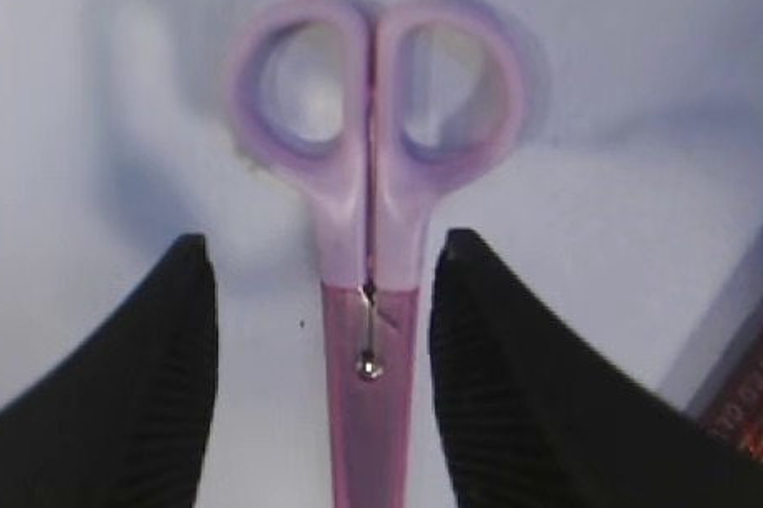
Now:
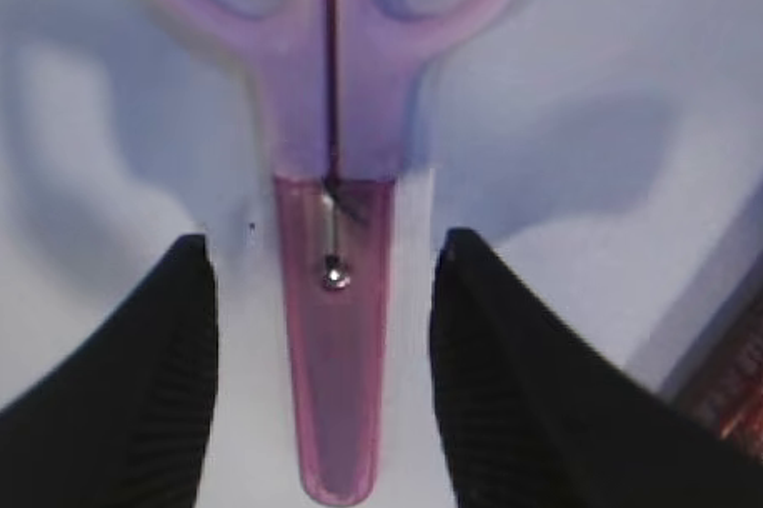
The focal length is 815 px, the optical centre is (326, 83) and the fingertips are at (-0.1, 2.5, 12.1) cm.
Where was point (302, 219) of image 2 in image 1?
[344, 319]
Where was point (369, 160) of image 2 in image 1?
[398, 274]
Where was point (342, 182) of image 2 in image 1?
[377, 289]
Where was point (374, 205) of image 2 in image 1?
[403, 313]
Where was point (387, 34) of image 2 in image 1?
[413, 174]
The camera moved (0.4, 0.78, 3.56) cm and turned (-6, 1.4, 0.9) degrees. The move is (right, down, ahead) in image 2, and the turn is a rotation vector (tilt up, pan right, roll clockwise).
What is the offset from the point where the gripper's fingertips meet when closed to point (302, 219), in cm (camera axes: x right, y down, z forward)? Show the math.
In image 1: (344, 319)
Lens distortion: small
Without the rotation = (344, 319) rotated by (6, -1.4, -0.9) degrees = (327, 229)
Disparity in x = 327 - 302 = 25 px
Pixels from centre = 327 - 326 = 1 px
Depth = (focal length * move right - pixels from centre * move ahead) / disparity = (815 * 0.4 - 1 * 3.56) / 25 = (326 - 3.56) / 25 = 322.44 / 25 = 12.9 cm
Right of the camera = (x - centre x) * depth / focal length = (302 - 326) * 12.9 / 815 = -0.4 cm
Down from the camera = (y - centre y) * depth / focal length = (219 - 83) * 12.9 / 815 = 2.2 cm
From the fingertips = (right, down, depth) - fingertips = (-0.4, 2.2, 12.9) - (-0.1, 2.5, 12.1) = (-0.3, -0.3, 0.8) cm
Would the fingertips close on that exact spot? maybe
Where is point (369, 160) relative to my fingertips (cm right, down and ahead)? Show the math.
In image 1: (398, 274)
Lens distortion: small, but there's too little parallax to triangulate reliably
Estimated depth: about 12.1 cm
Right of the camera = (x - centre x) * depth / focal length = (369 - 326) * 12.1 / 815 = 0.6 cm
Down from the camera = (y - centre y) * depth / focal length = (160 - 83) * 12.1 / 815 = 1.1 cm
From the fingertips = (right, down, depth) - fingertips = (0.6, 1.1, 12.1) - (-0.1, 2.5, 12.1) = (0.7, -1.4, 0.0) cm
Would the fingertips close on that exact spot? maybe
